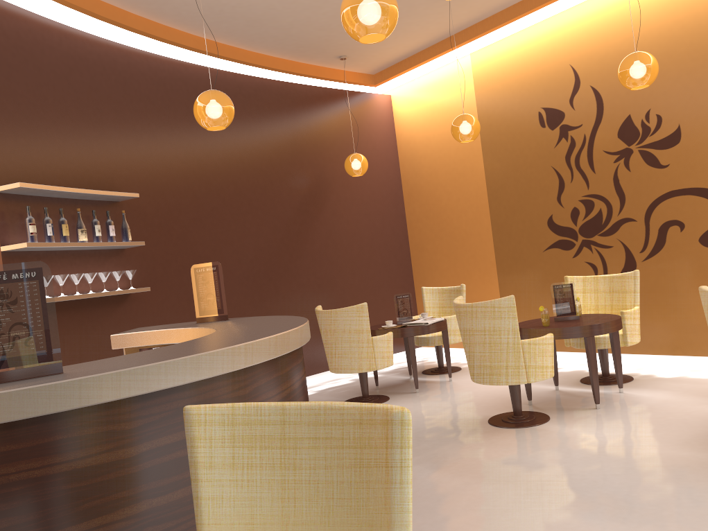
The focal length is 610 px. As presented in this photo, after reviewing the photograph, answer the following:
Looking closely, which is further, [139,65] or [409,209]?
[409,209]

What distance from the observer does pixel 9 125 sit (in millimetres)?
4785

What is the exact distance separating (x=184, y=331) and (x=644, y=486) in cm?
285

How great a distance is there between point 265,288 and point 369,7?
4642 millimetres

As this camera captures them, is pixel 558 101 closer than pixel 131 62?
No

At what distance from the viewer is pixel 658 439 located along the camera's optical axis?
401cm

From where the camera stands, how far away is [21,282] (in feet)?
7.20

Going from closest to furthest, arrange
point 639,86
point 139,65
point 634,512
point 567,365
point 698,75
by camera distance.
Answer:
point 634,512, point 639,86, point 698,75, point 139,65, point 567,365

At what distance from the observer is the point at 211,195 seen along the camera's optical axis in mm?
6755

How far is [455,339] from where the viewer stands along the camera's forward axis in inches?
280

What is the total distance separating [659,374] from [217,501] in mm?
5282

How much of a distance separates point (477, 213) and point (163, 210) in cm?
391

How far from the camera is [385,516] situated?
4.85ft

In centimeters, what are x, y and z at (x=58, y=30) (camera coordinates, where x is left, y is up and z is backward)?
(257, 205, -536)

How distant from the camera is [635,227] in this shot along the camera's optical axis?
20.8ft

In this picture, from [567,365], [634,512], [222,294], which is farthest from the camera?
[567,365]

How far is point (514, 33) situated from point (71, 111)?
494cm

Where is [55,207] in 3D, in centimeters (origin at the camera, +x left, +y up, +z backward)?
(248, 48, -512)

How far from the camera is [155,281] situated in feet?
19.8

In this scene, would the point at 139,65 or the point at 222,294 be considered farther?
the point at 139,65

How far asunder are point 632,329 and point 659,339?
891 millimetres

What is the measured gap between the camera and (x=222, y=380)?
2467 mm

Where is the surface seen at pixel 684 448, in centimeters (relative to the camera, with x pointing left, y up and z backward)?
(-204, -113, -380)
